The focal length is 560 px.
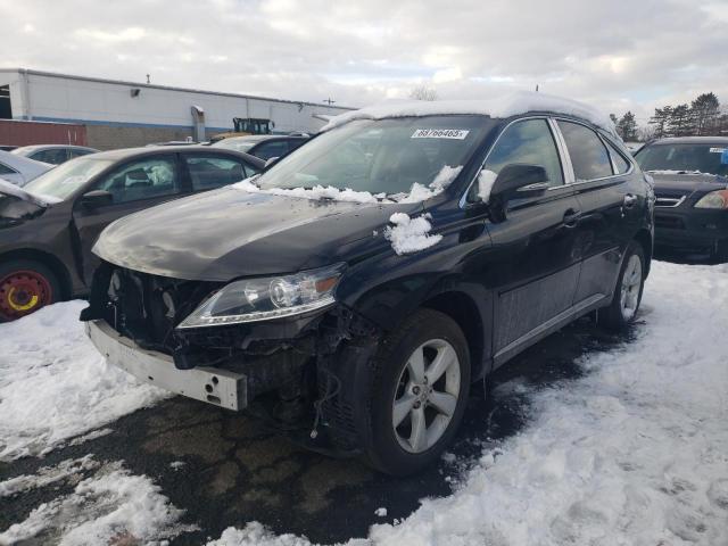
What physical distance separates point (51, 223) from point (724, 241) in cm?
815

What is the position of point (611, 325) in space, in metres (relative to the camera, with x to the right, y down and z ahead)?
(2.15, 0.46, 4.91)

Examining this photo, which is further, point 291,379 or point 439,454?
point 439,454

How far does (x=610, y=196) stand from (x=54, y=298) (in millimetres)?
4947

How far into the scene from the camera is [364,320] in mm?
2418

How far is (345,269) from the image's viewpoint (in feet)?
7.90

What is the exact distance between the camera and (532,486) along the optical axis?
106 inches

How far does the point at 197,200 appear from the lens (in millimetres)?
3488

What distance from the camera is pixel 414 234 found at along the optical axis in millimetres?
2713

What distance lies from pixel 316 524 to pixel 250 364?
780mm

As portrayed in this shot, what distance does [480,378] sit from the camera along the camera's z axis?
3.22 meters

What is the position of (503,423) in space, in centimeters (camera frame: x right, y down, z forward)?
(82, 89, 334)

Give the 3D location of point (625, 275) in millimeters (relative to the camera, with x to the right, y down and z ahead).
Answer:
(2236, 24, 4836)

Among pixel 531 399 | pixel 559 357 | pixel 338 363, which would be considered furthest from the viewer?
pixel 559 357

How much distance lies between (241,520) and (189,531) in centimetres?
22

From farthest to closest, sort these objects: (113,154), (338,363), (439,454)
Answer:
1. (113,154)
2. (439,454)
3. (338,363)

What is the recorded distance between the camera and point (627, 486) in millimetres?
2691

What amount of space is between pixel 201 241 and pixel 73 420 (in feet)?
5.10

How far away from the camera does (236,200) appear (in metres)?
3.36

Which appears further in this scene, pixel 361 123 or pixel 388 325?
pixel 361 123

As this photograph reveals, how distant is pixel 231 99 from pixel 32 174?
33707mm

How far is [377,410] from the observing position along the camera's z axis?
251 centimetres

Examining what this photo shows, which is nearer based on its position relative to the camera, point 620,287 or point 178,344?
point 178,344
